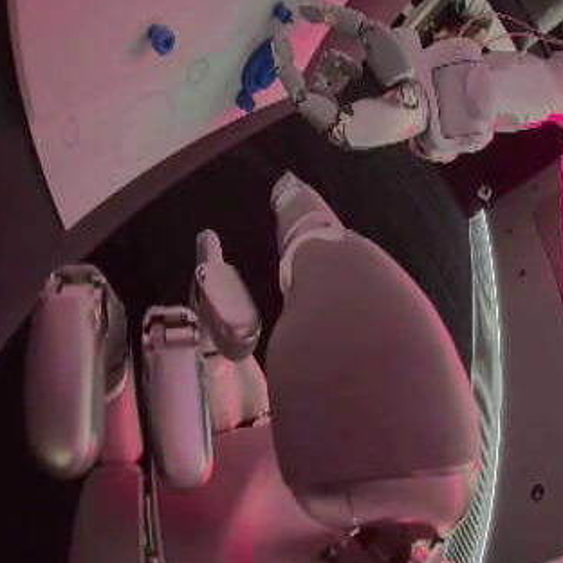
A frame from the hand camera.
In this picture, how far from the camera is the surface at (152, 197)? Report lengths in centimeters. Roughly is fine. 29 cm
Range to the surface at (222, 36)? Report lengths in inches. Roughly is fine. 7 in
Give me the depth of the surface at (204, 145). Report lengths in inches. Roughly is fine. 13 in
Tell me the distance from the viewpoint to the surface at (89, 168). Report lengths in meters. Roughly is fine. 0.15 m
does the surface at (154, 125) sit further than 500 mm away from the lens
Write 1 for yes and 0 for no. 0
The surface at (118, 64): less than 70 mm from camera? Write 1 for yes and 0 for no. 0
